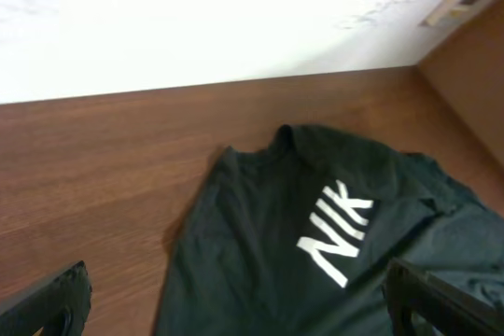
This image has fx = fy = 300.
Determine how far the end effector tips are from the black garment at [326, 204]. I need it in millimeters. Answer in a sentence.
The black garment lies roughly 374 millimeters from the fingertips.
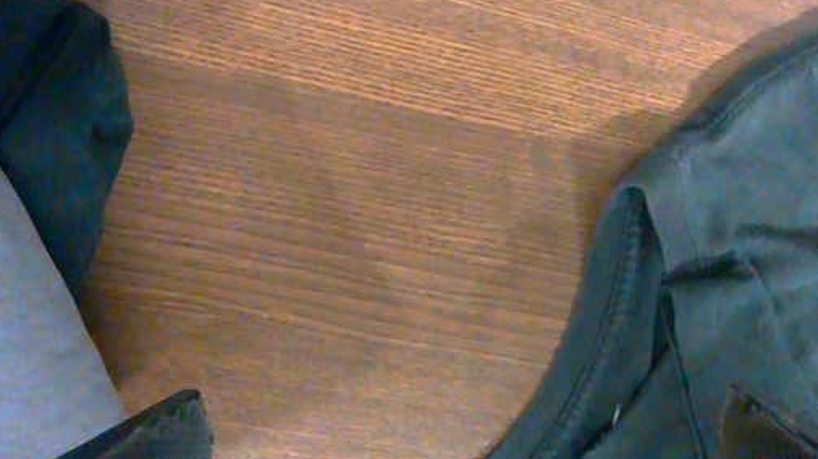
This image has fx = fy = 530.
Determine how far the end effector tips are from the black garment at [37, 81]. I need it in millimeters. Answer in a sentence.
The black garment at [37, 81] lies roughly 177 millimeters from the fingertips.
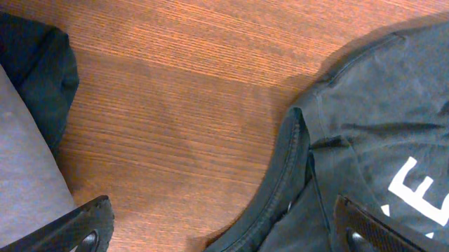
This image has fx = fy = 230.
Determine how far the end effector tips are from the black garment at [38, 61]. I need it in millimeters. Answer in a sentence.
The black garment at [38, 61] lies roughly 176 millimeters from the fingertips.
